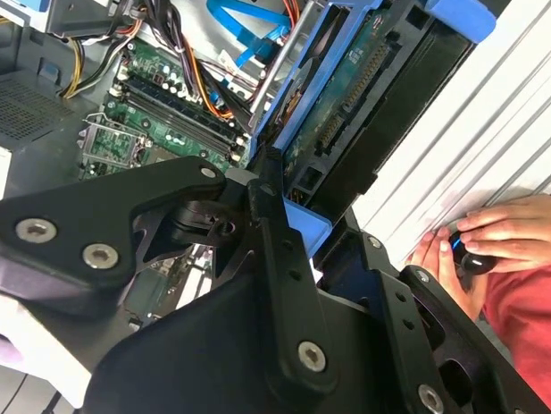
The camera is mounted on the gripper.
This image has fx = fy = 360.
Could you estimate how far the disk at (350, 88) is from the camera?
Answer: About 4.6 in.
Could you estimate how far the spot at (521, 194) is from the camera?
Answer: About 18.3 in.
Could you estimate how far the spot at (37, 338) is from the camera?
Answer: About 2.6 in.
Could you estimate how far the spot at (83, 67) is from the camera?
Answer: About 15.6 in.
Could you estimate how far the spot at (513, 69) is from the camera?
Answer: About 15.3 in.
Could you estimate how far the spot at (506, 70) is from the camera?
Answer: About 15.3 in.
